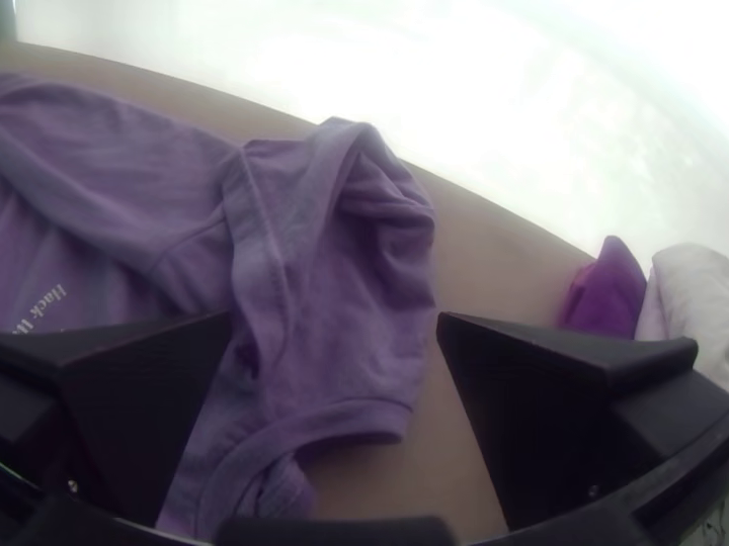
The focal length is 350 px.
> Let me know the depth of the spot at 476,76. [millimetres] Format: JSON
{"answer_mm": 359}
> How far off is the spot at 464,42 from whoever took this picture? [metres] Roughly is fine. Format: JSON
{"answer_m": 0.34}
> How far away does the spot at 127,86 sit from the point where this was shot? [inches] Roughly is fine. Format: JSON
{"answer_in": 9}
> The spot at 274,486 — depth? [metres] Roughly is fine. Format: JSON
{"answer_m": 0.11}
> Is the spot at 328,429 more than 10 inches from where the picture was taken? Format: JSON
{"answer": false}
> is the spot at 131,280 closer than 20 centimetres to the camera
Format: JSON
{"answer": true}
